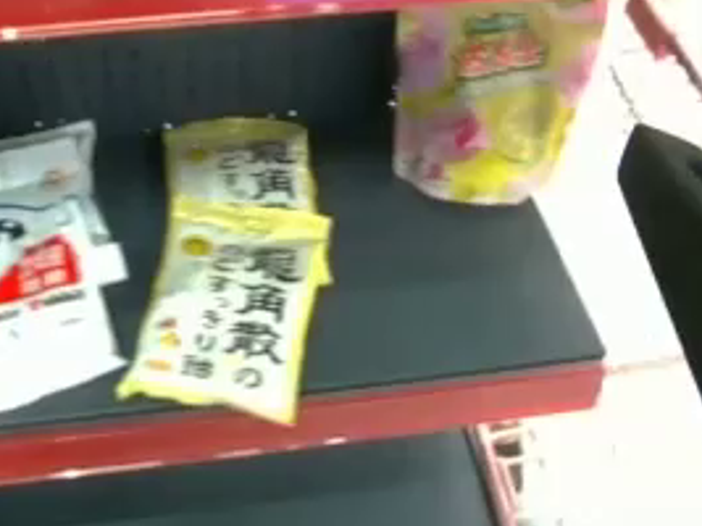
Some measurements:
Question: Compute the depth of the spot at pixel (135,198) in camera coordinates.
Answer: About 0.75 m.

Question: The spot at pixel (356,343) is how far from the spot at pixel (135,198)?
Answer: About 0.23 m.

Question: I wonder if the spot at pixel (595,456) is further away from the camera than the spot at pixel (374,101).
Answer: Yes.

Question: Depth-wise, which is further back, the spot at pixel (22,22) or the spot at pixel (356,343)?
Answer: The spot at pixel (356,343).

